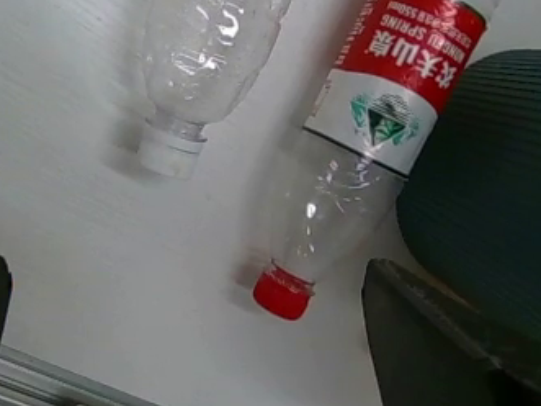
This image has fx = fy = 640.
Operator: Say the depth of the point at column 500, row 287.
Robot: approx. 13.3 inches
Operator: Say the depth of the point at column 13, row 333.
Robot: approx. 13.9 inches
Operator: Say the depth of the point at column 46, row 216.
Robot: approx. 13.4 inches
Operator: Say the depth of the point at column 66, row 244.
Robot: approx. 13.8 inches
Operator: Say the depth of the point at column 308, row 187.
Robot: approx. 13.9 inches
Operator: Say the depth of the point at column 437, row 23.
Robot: approx. 12.9 inches
